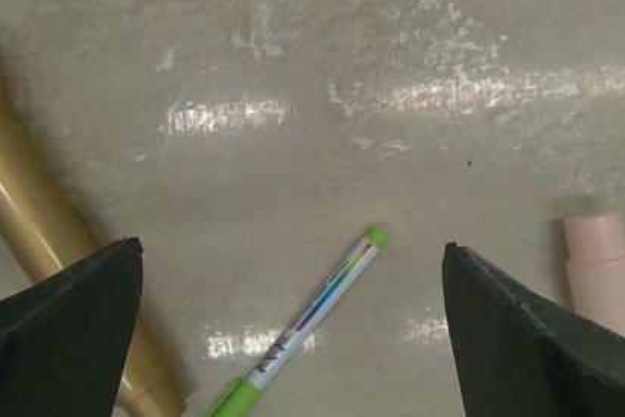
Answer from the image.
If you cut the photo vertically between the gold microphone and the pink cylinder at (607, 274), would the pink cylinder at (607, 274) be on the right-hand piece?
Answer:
Yes.
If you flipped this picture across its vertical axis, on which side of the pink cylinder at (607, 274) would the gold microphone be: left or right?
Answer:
Right.
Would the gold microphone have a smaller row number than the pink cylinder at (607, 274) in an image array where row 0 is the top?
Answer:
Yes.
